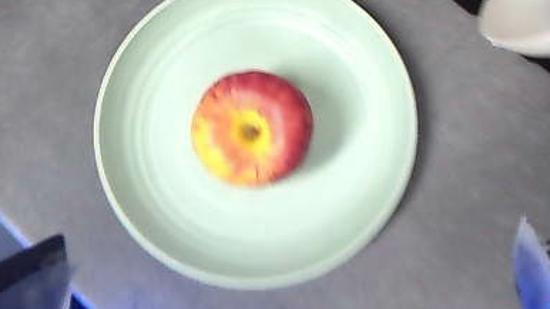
Q: How far do I shift left or right to line up with the green plate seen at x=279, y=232? Tell me briefly.
A: For the green plate: 1.1 centimetres left.
Q: How much approach distance remains between the fingertips and the green plate? Answer in a sentence.
A: I'd say 23.5 centimetres.
Q: Moving forward 40 centimetres along where it's aimed, does the hand stay short of the apple?
A: No.
Q: Lateral shift needed to align the end effector with the apple? Answer in a sentence.
A: I'd say 2.6 centimetres left.
